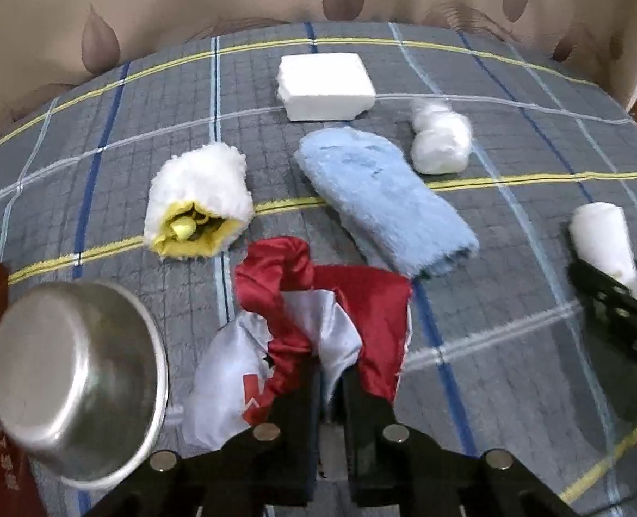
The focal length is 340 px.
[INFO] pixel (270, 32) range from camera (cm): 31
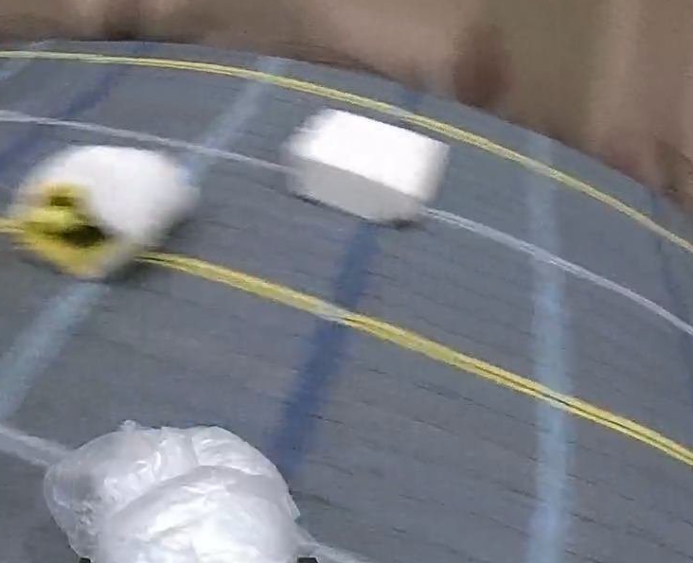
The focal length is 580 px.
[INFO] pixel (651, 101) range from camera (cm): 41
